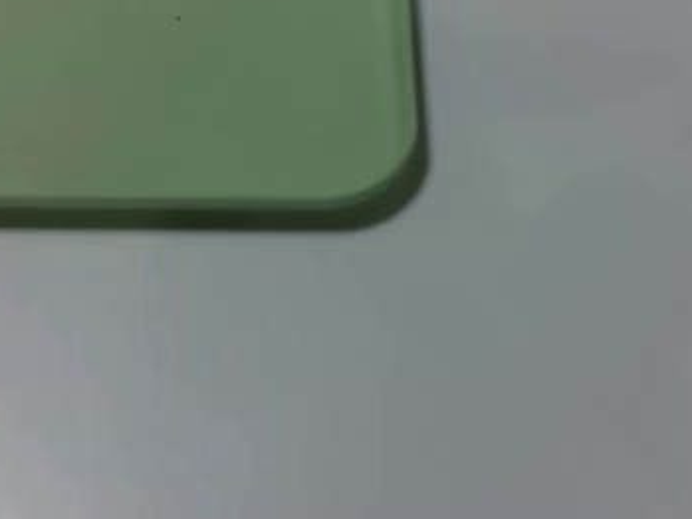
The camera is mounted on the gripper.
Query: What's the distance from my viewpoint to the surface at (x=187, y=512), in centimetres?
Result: 35.3 cm
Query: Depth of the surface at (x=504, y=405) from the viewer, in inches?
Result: 14.7 in
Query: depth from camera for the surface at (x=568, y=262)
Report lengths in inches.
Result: 15.7 in
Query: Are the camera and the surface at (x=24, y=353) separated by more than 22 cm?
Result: yep
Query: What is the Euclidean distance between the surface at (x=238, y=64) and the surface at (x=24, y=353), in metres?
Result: 0.128 m
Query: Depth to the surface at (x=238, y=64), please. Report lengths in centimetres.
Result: 42.9 cm
